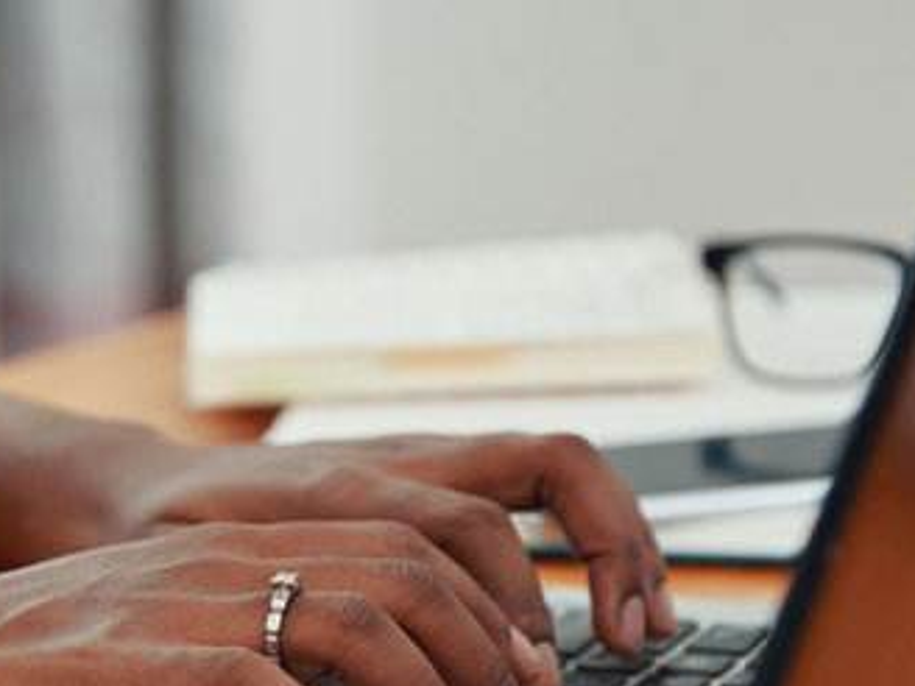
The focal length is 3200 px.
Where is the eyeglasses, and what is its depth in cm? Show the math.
Pixel: (807, 305)
Edge pixels: (723, 296), (896, 310)
Span in pixels = √((896 − 723)² + (310 − 296)²) = 174 px
True span ≈ 6.5 cm
Depth = focal length × true span / span in pixels = 3200 × 6.5 / 174 = 119.5 cm
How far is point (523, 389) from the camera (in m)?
1.081
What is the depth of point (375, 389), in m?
1.077
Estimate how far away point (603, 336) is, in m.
1.074
